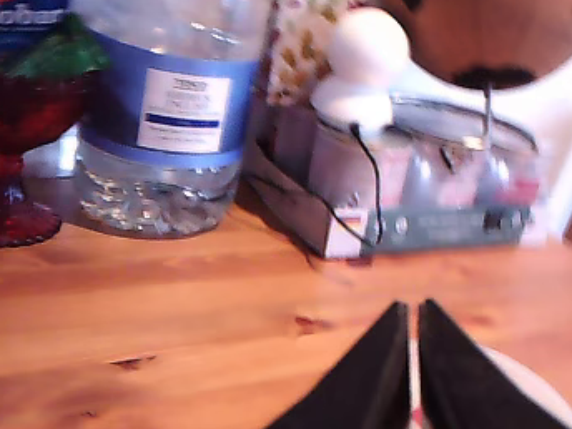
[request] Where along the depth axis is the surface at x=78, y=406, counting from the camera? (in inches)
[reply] 19.5 inches
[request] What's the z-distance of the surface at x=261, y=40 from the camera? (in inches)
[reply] 27.3 inches
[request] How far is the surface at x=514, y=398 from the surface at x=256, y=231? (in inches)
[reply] 26.9 inches
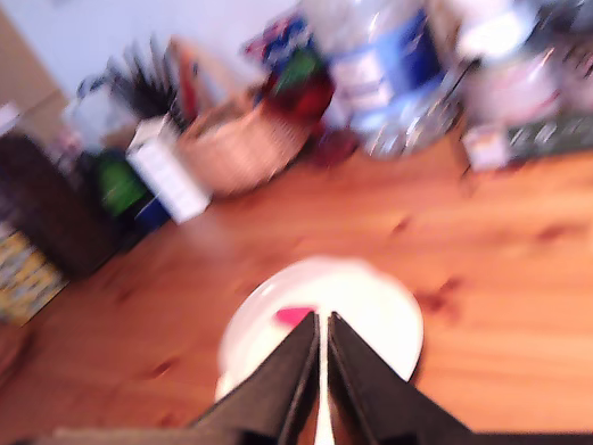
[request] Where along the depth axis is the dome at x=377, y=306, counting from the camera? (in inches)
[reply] 19.3 inches
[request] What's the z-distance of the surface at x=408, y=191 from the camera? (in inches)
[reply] 25.8 inches
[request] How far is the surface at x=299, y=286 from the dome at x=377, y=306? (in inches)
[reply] 3.3 inches
